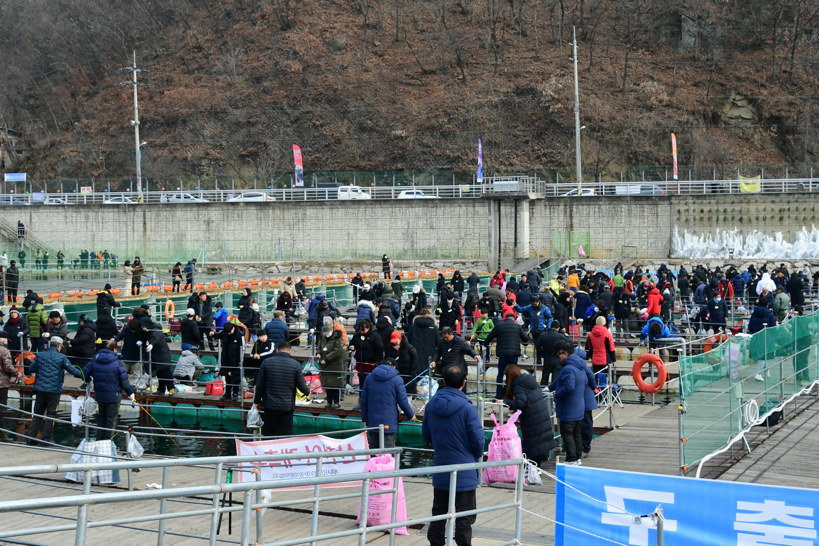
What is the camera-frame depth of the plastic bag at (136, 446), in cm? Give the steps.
Edges: (133, 434), (133, 458)
Physical size parallel to the image plane ≈ 32.4 cm
Size in pixels = 458 − 434 = 24 px
Focal length ≈ 890 px
Depth = focal length × physical size / size in pixels = 890 × 32.4 / 24 = 1201.5 cm
